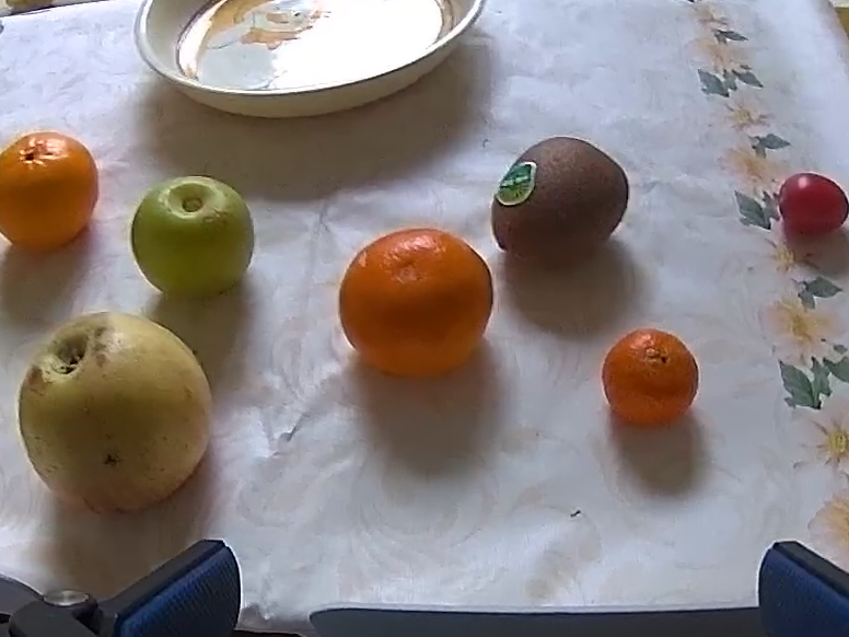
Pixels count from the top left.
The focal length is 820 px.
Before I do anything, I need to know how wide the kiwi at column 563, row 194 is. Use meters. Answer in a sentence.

Side to side, the width of the kiwi at column 563, row 194 is about 0.047 meters.

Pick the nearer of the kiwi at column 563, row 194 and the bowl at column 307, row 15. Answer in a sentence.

Of the kiwi at column 563, row 194 and the bowl at column 307, row 15, nearest the camera position is the kiwi.

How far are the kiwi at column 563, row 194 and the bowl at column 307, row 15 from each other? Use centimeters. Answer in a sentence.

In the real scene, the kiwi at column 563, row 194 and the bowl at column 307, row 15 are separated by 21.9 centimeters, point to point.

